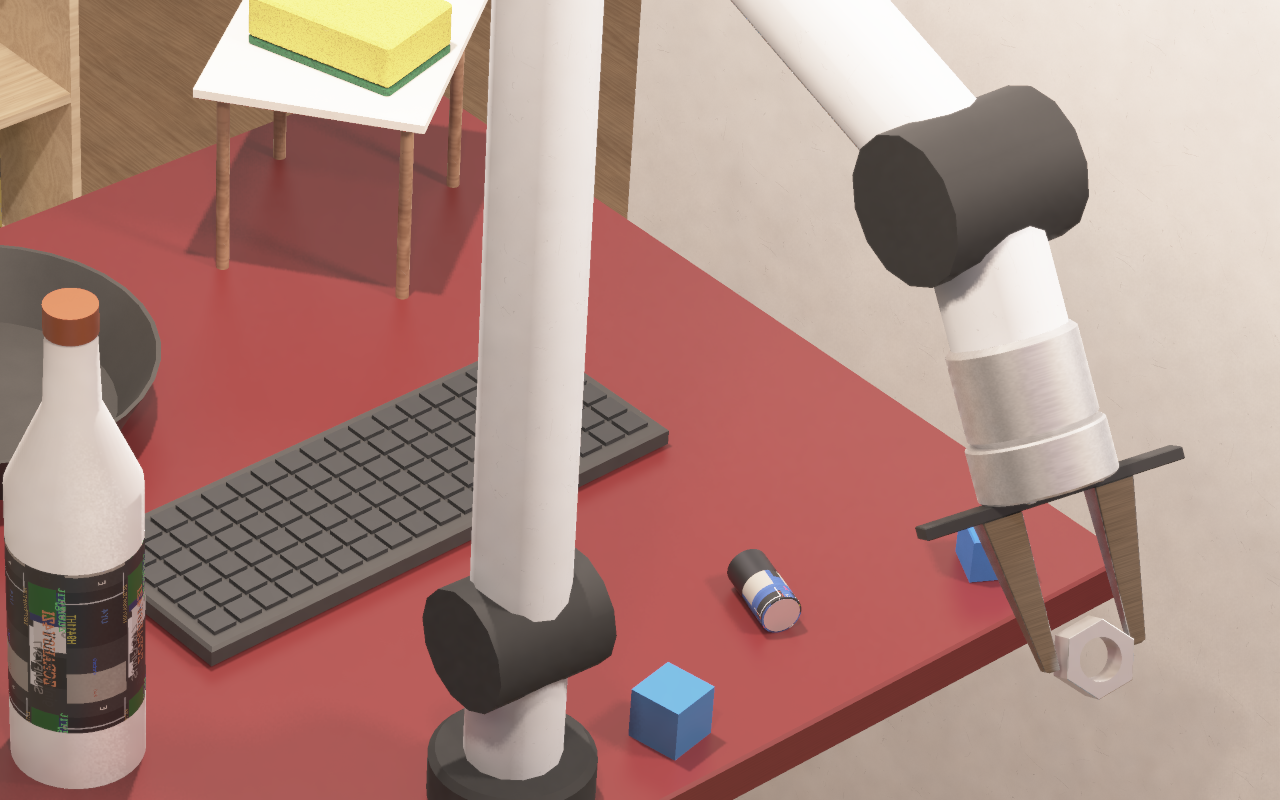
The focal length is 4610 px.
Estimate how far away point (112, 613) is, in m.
2.506
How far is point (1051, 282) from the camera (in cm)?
206.6
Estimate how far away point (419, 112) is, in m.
2.899
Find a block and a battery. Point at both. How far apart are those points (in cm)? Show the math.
Block: at (671, 711), depth: about 260.0 cm
Battery: at (764, 590), depth: about 271.2 cm
Gap across the image: about 8.4 cm
Depth gap = 271.2 - 260.0 = 11.2 cm
Distance = sqrt(gap across the image^2 + depth gap^2) = sqrt(8.4^2 + 11.2^2) = 14.0 cm
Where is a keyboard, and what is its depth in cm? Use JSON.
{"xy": [342, 513], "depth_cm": 276.7}
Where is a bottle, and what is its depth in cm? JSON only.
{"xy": [75, 570], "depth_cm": 248.0}
